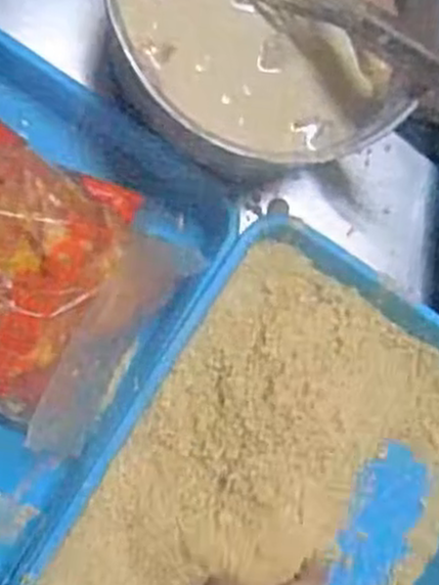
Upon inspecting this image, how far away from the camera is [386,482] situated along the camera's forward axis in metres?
0.651

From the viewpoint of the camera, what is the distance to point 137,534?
23.20 inches

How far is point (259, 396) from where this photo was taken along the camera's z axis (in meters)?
0.600

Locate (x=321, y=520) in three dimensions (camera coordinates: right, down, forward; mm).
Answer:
(81, 180, 620)

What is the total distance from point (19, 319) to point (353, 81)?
30.1 centimetres

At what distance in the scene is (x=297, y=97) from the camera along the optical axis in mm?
614

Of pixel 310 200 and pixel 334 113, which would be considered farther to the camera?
pixel 310 200

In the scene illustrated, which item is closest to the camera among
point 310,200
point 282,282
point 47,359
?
point 47,359

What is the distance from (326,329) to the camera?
0.628 metres

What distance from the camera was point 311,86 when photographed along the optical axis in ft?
2.021

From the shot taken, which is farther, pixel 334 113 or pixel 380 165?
pixel 380 165

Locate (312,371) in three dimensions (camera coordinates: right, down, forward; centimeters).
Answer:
(7.1, 6.1, 61.0)

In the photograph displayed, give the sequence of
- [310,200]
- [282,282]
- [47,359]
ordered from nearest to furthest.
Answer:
[47,359], [282,282], [310,200]

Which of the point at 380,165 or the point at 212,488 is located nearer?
the point at 212,488

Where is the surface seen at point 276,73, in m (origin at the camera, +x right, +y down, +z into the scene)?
(0.041, -0.160, 0.613)

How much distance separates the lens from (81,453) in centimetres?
58.7

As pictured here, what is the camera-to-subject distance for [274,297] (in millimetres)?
620

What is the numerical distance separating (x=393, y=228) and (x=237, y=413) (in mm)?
208

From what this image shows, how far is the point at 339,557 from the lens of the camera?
64.2 cm

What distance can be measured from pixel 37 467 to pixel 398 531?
0.992 feet

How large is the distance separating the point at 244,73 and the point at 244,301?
0.547ft

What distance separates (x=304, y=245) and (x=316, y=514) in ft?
0.687
